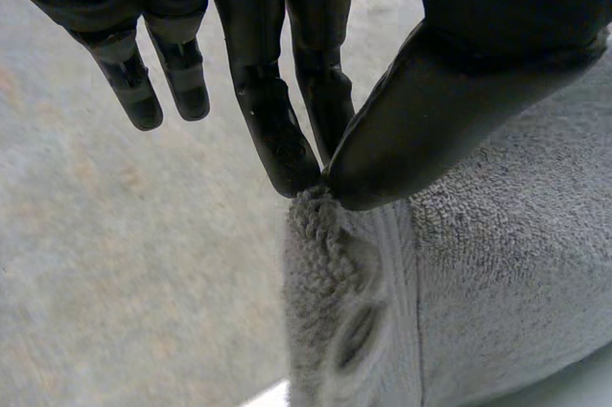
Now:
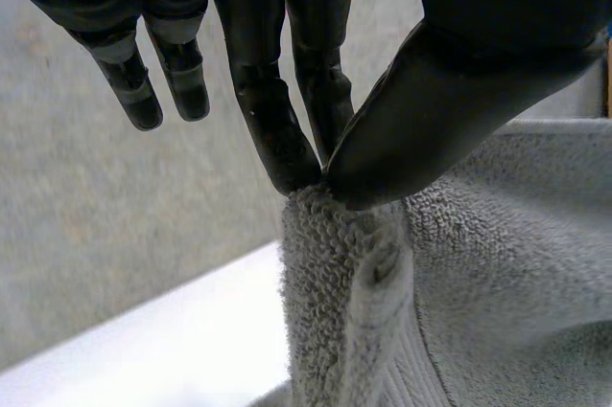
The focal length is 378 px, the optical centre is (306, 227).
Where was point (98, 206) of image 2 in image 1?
[181, 320]
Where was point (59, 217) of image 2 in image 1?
[148, 334]
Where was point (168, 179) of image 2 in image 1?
[244, 288]
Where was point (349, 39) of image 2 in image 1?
hidden
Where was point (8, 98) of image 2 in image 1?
[109, 231]
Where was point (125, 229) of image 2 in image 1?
[205, 340]
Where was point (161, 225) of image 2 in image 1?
[239, 334]
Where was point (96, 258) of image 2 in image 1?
[179, 371]
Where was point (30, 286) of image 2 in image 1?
[120, 404]
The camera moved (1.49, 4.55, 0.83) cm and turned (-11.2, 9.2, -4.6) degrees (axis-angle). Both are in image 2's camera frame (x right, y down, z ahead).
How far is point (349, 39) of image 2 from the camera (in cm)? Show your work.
Same point in image 1: hidden, so can't triangulate
Depth: about 73.1 cm
